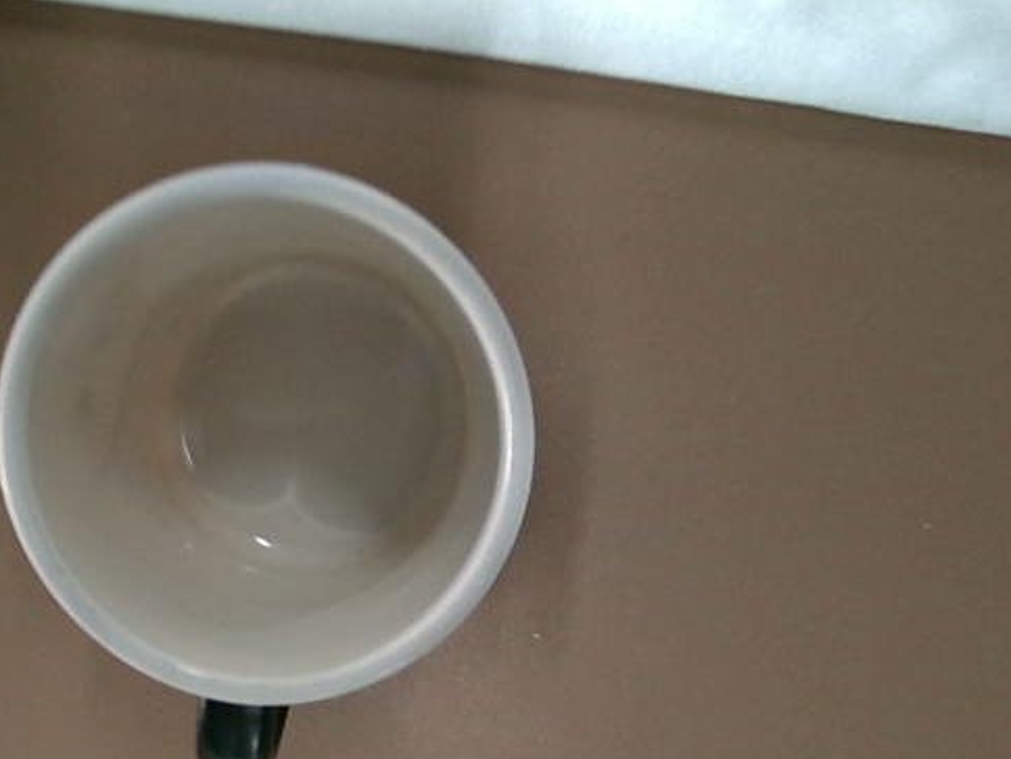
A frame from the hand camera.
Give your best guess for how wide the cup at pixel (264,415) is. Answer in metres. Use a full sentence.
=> The cup at pixel (264,415) is approximately 0.093 metres in width.
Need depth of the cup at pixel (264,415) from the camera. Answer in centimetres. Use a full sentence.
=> The cup at pixel (264,415) is at a depth of 22.3 centimetres.
